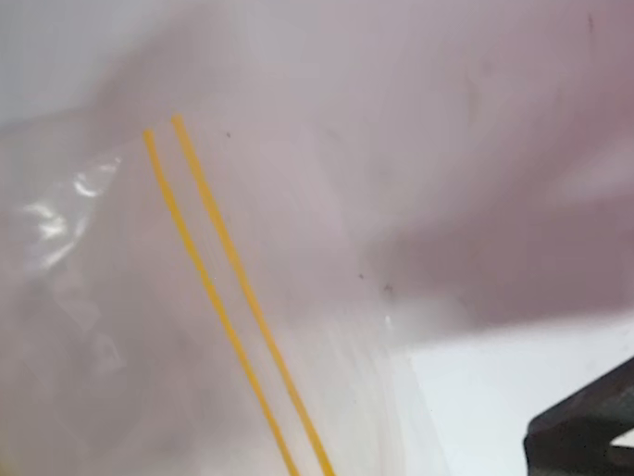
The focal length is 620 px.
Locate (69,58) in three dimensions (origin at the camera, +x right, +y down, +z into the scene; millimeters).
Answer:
(-39, -26, 115)

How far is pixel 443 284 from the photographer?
138mm

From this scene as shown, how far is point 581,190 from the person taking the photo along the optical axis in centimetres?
14.8

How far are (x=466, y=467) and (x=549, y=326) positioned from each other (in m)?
0.04

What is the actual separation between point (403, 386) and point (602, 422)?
4.6cm

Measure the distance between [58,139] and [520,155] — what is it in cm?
9.3

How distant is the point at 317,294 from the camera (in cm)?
12.7

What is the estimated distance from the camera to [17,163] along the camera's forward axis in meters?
0.12

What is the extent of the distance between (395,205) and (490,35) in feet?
0.13

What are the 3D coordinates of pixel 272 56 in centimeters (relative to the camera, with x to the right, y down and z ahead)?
(-0.7, -3.0, 12.4)

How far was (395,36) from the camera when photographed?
13.2cm

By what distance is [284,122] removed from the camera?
125 mm

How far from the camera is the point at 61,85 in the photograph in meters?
0.12

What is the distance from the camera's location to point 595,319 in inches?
5.99

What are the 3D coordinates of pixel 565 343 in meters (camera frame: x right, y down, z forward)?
(0.064, 0.025, 0.150)

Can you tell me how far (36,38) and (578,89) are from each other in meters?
0.11

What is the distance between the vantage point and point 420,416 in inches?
5.41

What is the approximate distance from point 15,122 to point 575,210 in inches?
4.61
